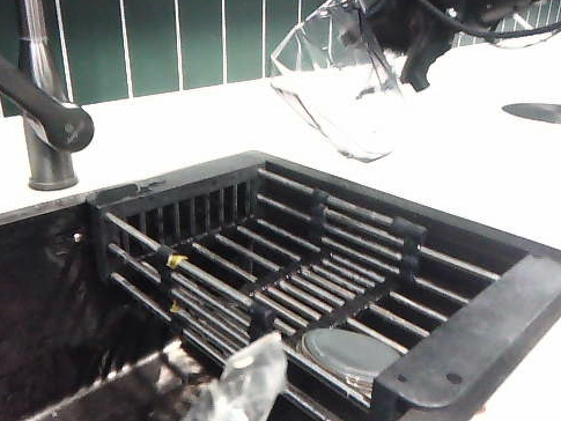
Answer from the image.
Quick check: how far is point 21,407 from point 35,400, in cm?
around 1.3 centimeters
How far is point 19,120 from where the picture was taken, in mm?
around 553 millimeters
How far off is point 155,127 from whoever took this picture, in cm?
around 67.7 centimeters
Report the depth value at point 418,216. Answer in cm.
around 48.4 centimeters
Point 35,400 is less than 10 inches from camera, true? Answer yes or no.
no
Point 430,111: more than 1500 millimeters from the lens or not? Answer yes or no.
no
